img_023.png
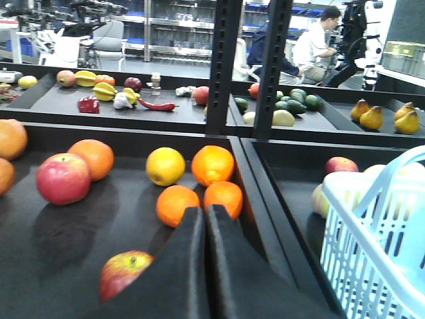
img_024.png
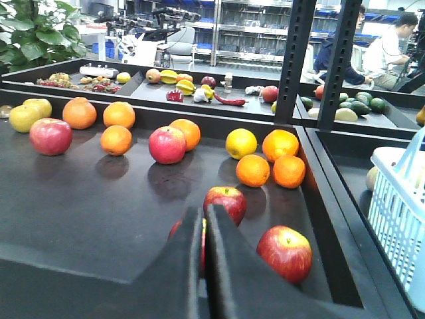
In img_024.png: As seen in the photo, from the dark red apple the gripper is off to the left.
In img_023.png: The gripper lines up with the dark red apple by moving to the left.
